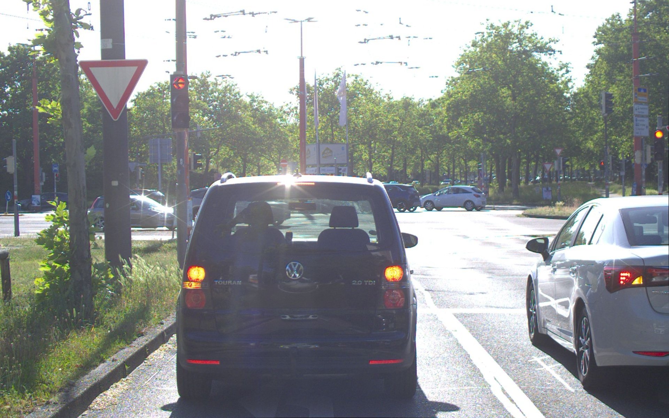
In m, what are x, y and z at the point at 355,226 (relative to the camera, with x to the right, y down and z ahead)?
(0.16, 0.15, 8.06)

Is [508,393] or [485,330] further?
[485,330]

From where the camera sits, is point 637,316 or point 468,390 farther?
point 468,390

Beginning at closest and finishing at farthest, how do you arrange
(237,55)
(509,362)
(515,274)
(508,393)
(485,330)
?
1. (508,393)
2. (509,362)
3. (485,330)
4. (515,274)
5. (237,55)

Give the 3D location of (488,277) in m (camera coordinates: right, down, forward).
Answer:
(2.77, 1.28, 21.20)

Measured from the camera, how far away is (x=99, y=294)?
1253cm

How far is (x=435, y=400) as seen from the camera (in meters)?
8.69

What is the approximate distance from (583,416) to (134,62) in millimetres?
8225

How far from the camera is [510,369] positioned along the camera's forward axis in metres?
10.2

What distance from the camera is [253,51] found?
1293 inches

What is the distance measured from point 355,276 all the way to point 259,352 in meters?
0.81

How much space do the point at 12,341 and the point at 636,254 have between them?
4980 mm

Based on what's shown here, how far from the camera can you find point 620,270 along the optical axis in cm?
852

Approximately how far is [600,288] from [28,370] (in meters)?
4.28

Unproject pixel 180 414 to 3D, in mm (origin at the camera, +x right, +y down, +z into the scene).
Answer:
(-1035, 1420, 8139)

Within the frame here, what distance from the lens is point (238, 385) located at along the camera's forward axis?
855 centimetres

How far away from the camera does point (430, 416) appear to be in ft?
26.4

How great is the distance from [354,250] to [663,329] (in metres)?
2.16

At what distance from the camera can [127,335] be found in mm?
11277

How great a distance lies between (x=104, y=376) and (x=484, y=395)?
2.86m

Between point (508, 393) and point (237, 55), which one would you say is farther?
point (237, 55)

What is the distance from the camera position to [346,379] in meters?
8.22

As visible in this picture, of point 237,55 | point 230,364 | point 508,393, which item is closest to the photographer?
point 230,364
